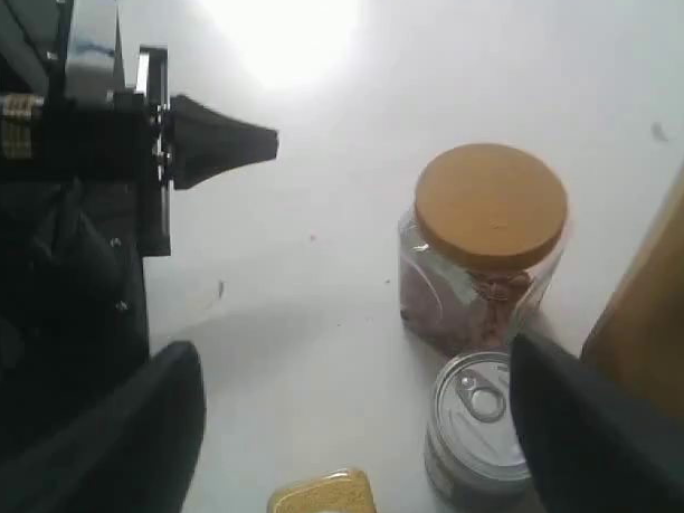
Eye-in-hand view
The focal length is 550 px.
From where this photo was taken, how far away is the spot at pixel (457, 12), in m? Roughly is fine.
about 0.73 metres
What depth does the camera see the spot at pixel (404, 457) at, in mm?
about 413 millimetres
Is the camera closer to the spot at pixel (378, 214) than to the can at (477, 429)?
no
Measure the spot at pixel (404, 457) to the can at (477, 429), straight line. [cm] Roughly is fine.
about 13 centimetres
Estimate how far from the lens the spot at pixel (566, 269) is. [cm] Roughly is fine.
about 49 centimetres
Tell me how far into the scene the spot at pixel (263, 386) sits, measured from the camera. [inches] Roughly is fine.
about 18 inches
